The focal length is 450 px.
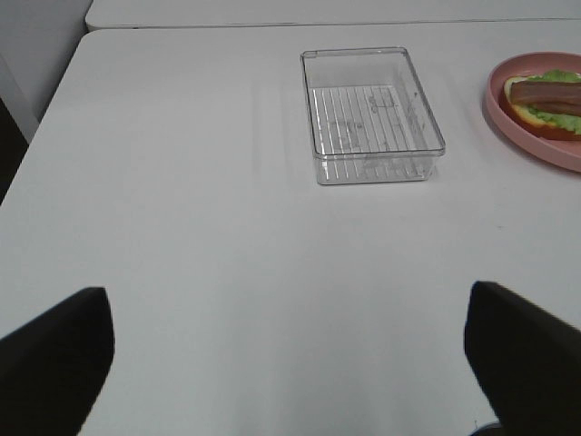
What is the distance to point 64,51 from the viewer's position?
646 mm

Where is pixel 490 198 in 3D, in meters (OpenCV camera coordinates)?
(0.211, 0.000, 0.471)

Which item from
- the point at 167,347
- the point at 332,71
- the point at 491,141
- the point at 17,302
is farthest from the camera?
the point at 332,71

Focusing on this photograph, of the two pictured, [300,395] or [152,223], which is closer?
[300,395]

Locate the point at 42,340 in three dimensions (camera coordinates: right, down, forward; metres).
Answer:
(-0.049, 0.028, 0.089)

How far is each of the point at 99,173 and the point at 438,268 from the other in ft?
1.198

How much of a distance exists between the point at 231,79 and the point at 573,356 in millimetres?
571

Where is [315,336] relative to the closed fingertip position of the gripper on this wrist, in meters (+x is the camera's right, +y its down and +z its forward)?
(0.022, 0.083, 0.250)

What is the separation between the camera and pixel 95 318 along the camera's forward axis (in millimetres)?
110

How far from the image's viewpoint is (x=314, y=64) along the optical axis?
22.48 inches

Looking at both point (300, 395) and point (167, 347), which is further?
point (167, 347)

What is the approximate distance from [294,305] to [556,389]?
312 mm

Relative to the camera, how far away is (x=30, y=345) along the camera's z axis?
0.087 meters

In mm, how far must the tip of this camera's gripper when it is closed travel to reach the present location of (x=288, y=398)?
248

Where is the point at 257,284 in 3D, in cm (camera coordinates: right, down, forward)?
(-2.8, 7.8, 40.2)

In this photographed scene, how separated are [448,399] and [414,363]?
3.4 cm

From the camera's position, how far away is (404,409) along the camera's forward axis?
1.097ft

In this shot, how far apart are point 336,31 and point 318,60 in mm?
147

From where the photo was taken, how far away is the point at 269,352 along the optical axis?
36.2 centimetres

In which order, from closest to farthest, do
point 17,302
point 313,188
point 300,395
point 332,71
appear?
point 300,395
point 17,302
point 313,188
point 332,71

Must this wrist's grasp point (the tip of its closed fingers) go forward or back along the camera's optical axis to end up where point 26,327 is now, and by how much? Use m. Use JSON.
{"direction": "back", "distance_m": 0.027}

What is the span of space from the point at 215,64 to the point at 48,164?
0.843 feet

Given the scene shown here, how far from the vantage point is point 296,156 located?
511mm

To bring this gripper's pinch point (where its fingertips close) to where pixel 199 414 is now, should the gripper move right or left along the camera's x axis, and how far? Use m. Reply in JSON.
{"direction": "left", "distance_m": 0.066}

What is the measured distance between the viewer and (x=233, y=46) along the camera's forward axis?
2.160ft

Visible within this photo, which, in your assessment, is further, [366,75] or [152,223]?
[366,75]

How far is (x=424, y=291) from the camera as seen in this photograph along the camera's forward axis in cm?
40.0
